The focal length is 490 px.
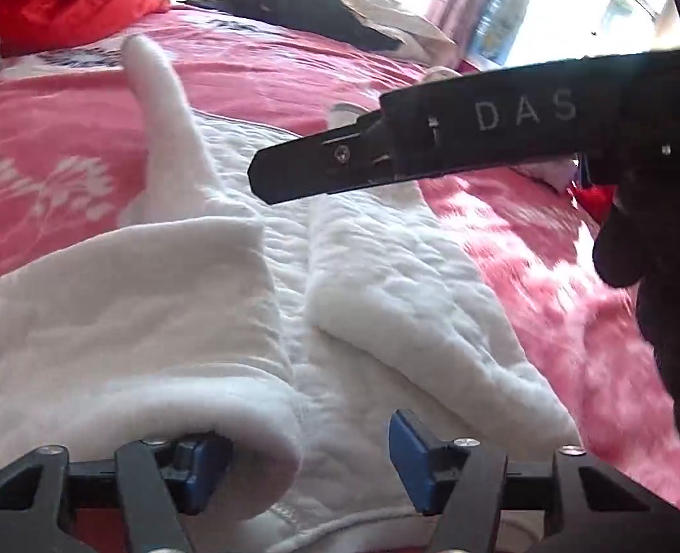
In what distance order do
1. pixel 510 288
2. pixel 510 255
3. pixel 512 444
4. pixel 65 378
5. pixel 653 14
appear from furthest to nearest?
pixel 653 14 > pixel 510 255 > pixel 510 288 > pixel 512 444 > pixel 65 378

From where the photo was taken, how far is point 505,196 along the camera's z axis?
0.497 metres

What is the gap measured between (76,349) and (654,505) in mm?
168

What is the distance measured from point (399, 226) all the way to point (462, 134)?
0.538ft

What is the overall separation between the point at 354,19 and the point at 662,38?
1455 millimetres

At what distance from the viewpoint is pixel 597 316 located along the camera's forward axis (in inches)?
14.68

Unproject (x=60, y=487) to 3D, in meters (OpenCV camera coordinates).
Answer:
(-0.050, 0.038, 0.071)

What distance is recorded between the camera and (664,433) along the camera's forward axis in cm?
28.5

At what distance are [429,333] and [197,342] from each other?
105 mm

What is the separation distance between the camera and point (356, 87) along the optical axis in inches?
25.78

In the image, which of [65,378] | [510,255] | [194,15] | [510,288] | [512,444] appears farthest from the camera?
[194,15]

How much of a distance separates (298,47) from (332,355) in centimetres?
71.9

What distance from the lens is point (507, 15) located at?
193.9 cm

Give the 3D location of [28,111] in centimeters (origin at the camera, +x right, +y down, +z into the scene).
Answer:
(-24.1, -13.5, 30.8)

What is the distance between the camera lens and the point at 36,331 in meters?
0.144

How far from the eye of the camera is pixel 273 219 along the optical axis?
11.10 inches

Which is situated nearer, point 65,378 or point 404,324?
point 65,378

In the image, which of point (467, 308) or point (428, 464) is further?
point (467, 308)

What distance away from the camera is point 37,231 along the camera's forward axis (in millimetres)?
221

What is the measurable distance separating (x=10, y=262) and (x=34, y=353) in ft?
0.293

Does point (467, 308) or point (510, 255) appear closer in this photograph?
point (467, 308)

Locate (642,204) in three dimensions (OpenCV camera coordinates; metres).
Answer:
(0.082, -0.021, 0.112)

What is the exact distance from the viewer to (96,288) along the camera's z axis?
0.155 metres
